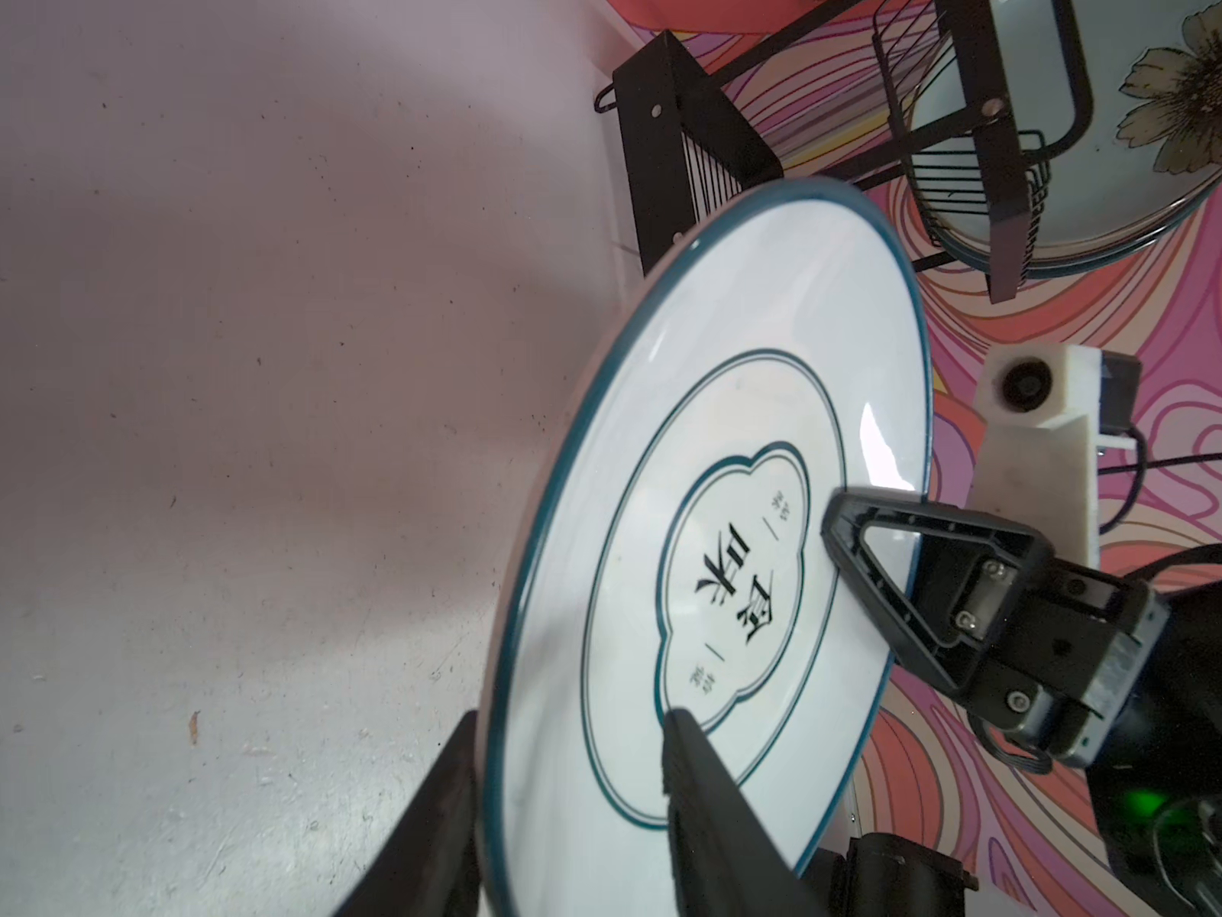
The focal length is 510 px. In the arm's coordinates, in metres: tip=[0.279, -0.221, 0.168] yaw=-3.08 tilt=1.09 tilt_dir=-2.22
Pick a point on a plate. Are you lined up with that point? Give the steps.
Plate: pixel (754, 393)
Spot straight below the gripper: (562, 738)
Gap right in the image ≈ 0.050 m
Gap up in the image ≈ 0.074 m
Image right, in the arm's axes = (cos(yaw), sin(yaw)) = (cos(-3.08), sin(-3.08)) = (-0.998, -0.062)
Image up, in the arm's axes = (-sin(yaw), cos(yaw)) = (0.062, -0.998)
Move = gap right × image right + gap up × image up = 0.050 × (-0.998, -0.062) + 0.074 × (0.062, -0.998) = (-0.045, -0.077) m
Target = tip + move = (0.279, -0.221) + (-0.045, -0.077) = (0.234, -0.298) m
Distance to move = √((-0.045)² + (-0.077)²) = 0.089 m
Lined up (within 0.02 m)? 0.089 ≥ 0.02, so no
